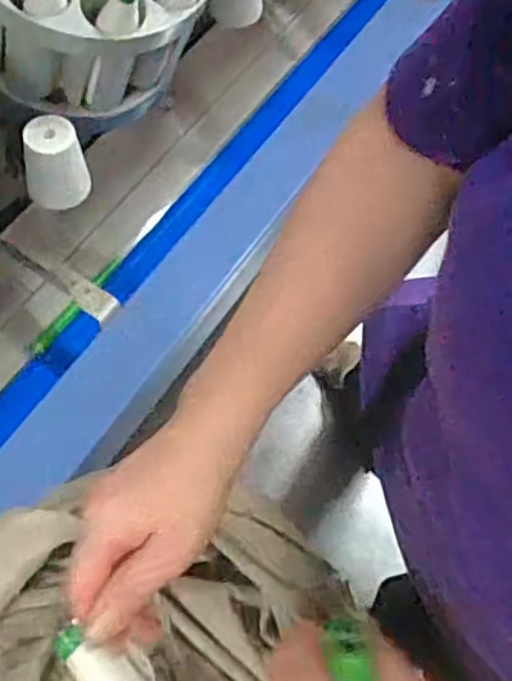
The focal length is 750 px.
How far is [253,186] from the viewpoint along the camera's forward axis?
46.93 inches

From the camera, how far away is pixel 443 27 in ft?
1.040

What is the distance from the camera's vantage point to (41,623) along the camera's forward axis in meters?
0.510

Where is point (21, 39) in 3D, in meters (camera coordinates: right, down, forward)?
(-0.212, -0.273, 0.648)

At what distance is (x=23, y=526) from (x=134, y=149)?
1071mm

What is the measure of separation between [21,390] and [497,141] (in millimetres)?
980

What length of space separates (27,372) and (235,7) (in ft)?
2.150

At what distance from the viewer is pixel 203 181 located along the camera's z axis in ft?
4.374

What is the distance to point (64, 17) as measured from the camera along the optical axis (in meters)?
0.614

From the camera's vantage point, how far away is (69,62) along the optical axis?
675mm

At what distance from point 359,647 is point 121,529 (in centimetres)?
12.7

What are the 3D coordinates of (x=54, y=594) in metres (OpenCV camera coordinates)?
(-0.136, 0.169, 0.521)

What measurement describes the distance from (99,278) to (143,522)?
0.940 m

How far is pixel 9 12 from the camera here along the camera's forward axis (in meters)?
0.599

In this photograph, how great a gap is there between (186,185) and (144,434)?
1.678 feet

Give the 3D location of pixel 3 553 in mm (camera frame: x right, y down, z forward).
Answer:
(-155, 129, 470)

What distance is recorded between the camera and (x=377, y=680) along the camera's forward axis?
340 millimetres

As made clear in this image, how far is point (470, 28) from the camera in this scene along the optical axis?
1.030 feet
